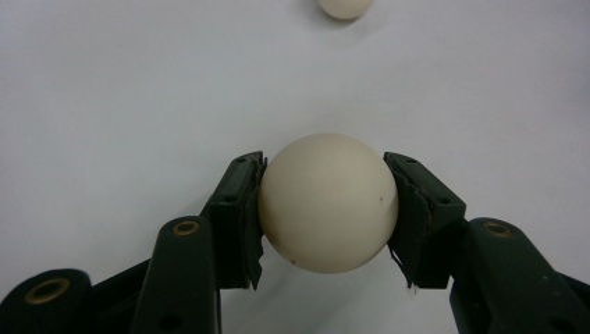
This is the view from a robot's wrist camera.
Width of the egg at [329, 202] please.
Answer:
3.9 cm.
